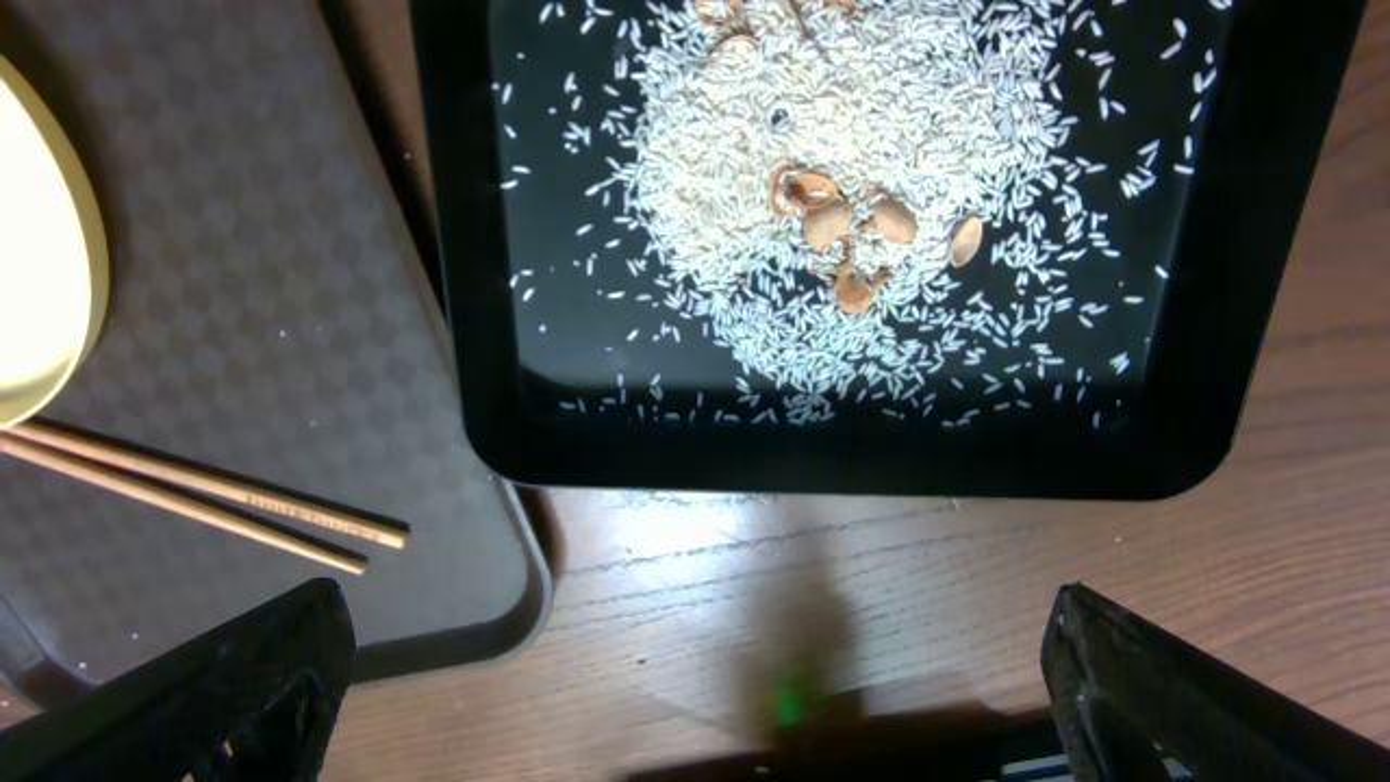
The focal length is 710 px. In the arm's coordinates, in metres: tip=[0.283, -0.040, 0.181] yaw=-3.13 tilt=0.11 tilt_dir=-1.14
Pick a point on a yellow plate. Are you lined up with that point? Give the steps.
Yellow plate: pixel (55, 263)
Going straight down, the gripper lands at: (713, 320)
Error right in the picture ≈ -0.268 m
Error up in the picture ≈ 0.018 m
Picture right, in the arm's axes = (cos(yaw), sin(yaw)) = (cos(-3.13), sin(-3.13)) = (-1.000, -0.012)
Picture up, in the arm's axes = (-sin(yaw), cos(yaw)) = (0.012, -1.000)
Move = error right * picture right + error up * picture up = -0.268 * (-1.000, -0.012) + 0.018 * (0.012, -1.000) = (0.268, -0.015) m
Target = tip + move = (0.283, -0.040) + (0.268, -0.015) = (0.551, -0.055) m
Distance to move = sqrt(0.268^2 + (-0.015)^2) = 0.268 m
Lined up (within 0.02 m)? 0.268 >= 0.02, so no
